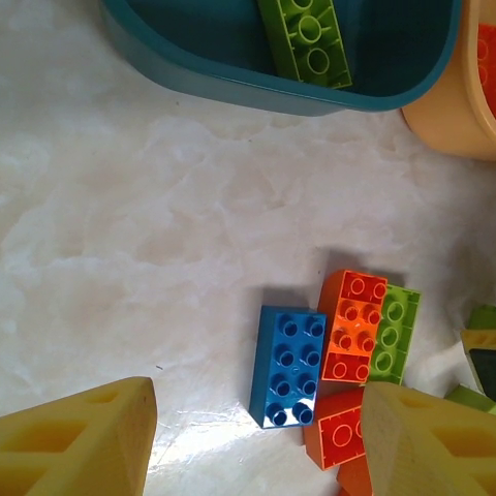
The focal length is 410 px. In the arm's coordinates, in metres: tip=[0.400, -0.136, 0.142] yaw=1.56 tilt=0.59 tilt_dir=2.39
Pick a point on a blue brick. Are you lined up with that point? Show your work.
Blue brick: at (289, 367)
Where the gripper would land: (158, 310)
Error right in the picture: about 0.066 m
Error up in the picture: about -0.031 m
Picture right, in the arm's axes = (cos(yaw), sin(yaw)) = (cos(1.56), sin(1.56)) = (0.011, 1.000)
Picture up, in the arm's axes = (-sin(yaw), cos(yaw)) = (-1.000, 0.011)
Move = error right * picture right + error up * picture up = 0.066 * (0.011, 1.000) + (-0.031) * (-1.000, 0.011) = (0.032, 0.066) m
Target = tip + move = (0.400, -0.136) + (0.032, 0.066) = (0.432, -0.070) m
Distance to move = sqrt(0.032^2 + 0.066^2) = 0.073 m
Lined up (within 0.02 m)? 0.073 >= 0.02, so no
